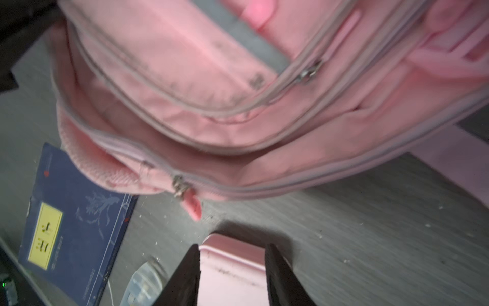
**Q: how far are the fingertips from the bag @ x=226, y=99?**
85 millimeters

